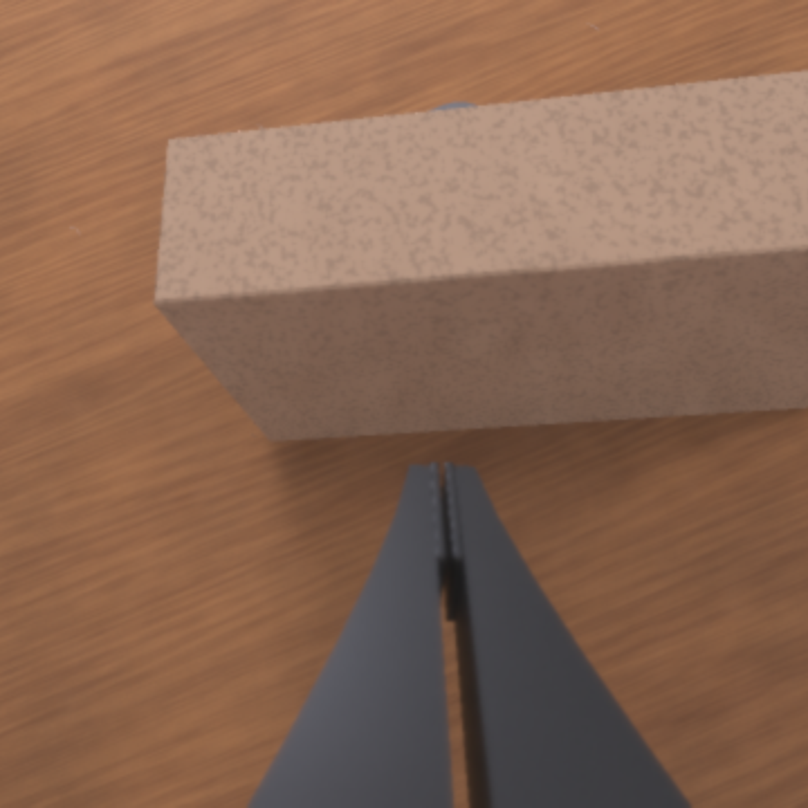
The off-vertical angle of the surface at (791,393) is 0 degrees.
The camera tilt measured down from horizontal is 70 degrees.
